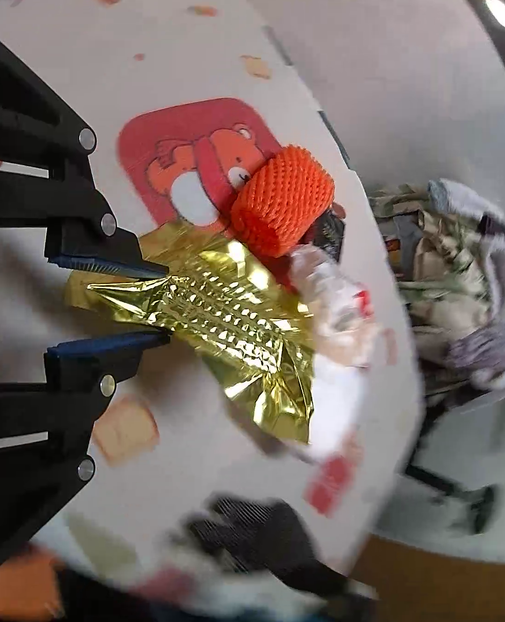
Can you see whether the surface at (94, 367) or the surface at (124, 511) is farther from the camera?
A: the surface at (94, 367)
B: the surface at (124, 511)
B

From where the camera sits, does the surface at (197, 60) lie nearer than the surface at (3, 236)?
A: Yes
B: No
B

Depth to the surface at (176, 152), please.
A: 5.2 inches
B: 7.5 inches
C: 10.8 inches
B

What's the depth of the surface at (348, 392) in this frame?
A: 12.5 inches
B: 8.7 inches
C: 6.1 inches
B

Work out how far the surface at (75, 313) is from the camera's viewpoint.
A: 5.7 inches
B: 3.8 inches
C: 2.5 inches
A

